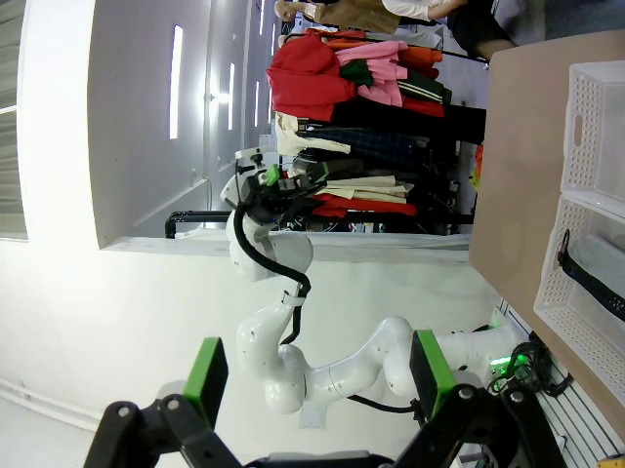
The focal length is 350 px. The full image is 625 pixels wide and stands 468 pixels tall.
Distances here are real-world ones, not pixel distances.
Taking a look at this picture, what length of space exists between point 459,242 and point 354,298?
2.772 ft

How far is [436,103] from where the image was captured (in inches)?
67.59

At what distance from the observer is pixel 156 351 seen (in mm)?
2043

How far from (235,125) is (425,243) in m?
4.007

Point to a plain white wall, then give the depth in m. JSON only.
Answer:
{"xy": [59, 185], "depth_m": 1.699}

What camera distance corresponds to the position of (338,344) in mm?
2068

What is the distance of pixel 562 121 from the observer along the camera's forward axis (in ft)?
1.735

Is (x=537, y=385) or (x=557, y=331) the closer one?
(x=557, y=331)

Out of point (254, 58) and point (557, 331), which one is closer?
point (557, 331)

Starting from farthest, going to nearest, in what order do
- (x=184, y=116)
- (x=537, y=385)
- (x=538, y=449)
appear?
(x=184, y=116) > (x=537, y=385) > (x=538, y=449)

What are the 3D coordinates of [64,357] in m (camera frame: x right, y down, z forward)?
(-1.851, 0.863, 2.065)

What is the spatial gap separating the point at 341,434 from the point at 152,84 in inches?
117.42

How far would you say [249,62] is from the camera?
5467 mm

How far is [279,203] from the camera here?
0.628 m

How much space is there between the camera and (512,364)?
2.647 feet

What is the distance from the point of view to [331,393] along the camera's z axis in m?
0.829

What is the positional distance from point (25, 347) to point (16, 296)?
0.464 m

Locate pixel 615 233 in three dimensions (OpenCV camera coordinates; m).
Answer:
(0.469, -0.012, 0.407)
